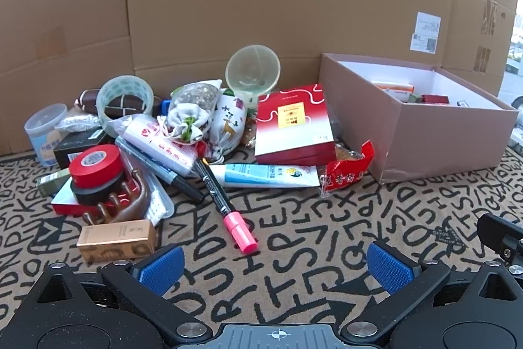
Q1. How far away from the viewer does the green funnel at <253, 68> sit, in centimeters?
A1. 46.8

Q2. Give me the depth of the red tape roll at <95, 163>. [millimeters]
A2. 305

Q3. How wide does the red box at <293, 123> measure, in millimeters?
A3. 100

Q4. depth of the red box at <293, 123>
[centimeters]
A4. 39.3

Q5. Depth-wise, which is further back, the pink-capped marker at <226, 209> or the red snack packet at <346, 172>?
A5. red snack packet

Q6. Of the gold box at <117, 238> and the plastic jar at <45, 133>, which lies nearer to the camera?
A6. gold box

